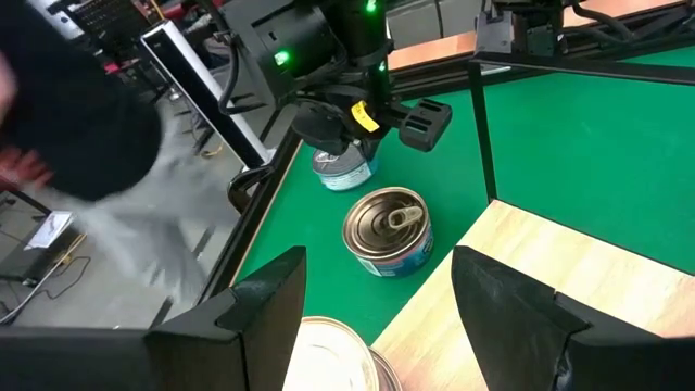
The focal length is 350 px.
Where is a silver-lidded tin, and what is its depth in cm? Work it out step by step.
Position in the image: (387, 226)
Edge pixels: (343, 240), (430, 225)
Apparent size = √((430 − 343)² + (240 − 225)²) = 88 px
Physical size ≈ 8.1 cm
Distance = focal length × physical size / apparent size = 350 × 8.1 / 88 = 32.2 cm
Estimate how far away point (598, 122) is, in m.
0.366
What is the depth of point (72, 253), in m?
2.160
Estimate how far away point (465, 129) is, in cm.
43.6
